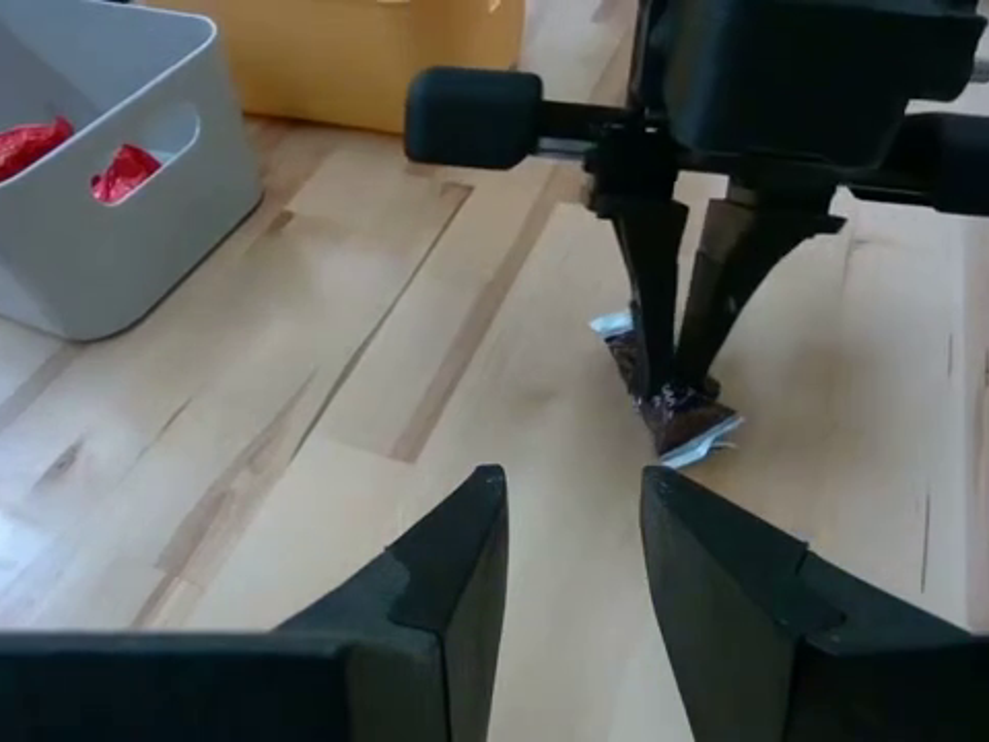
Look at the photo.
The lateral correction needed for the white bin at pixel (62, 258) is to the left.
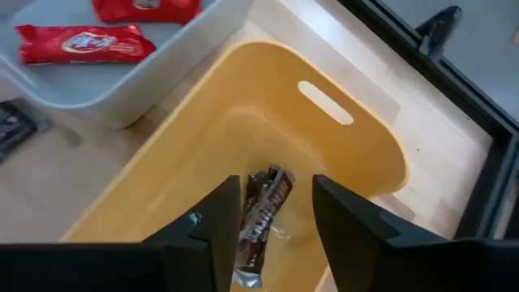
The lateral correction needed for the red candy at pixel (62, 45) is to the left.
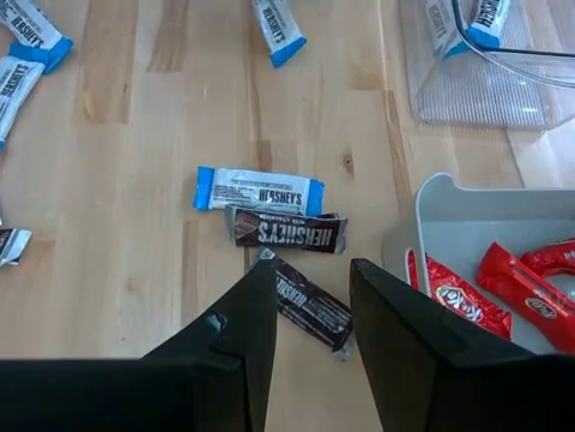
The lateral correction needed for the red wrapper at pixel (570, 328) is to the right.
